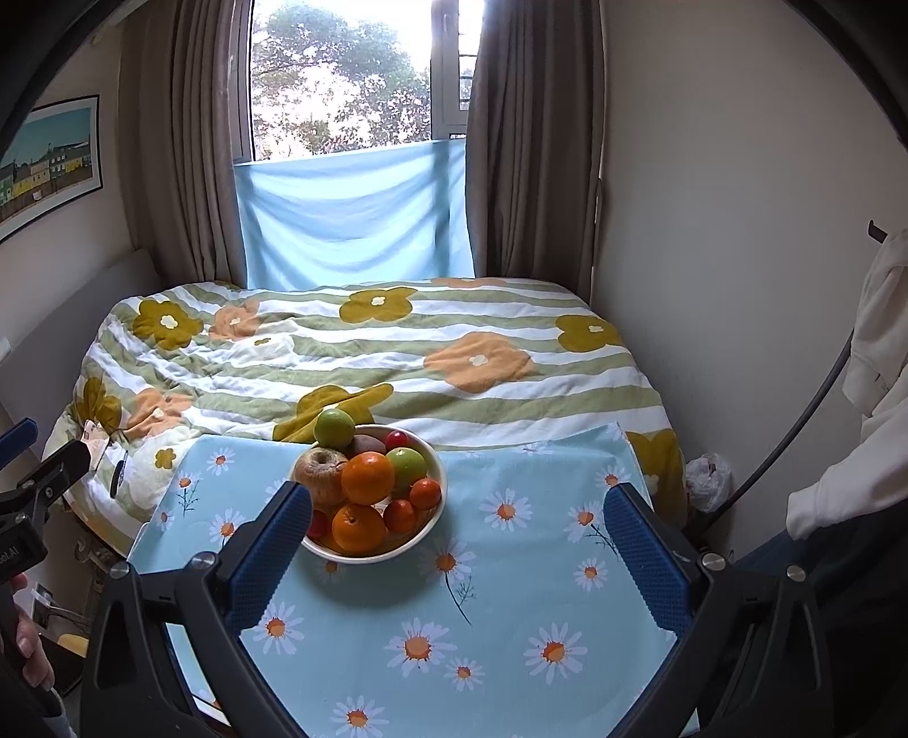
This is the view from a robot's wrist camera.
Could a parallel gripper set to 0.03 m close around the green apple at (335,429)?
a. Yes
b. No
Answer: b.
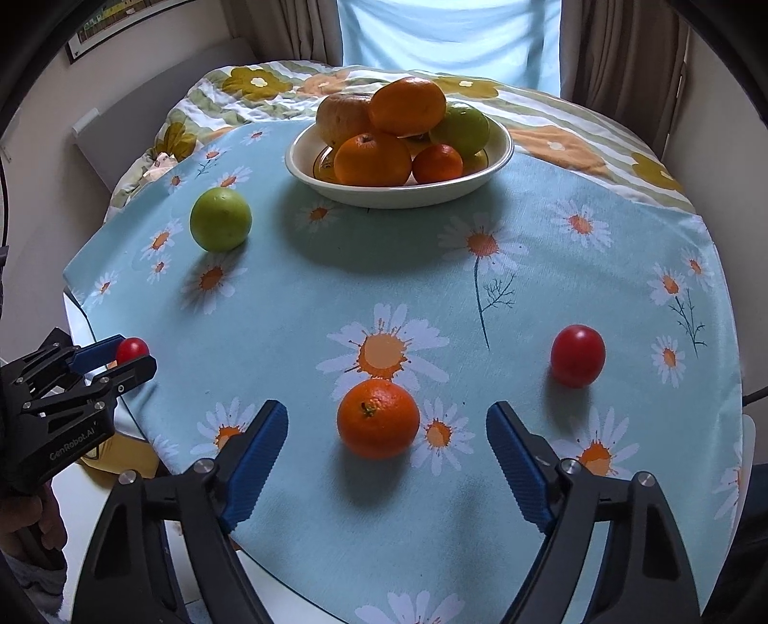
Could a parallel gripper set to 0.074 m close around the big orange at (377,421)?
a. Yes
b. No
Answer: a.
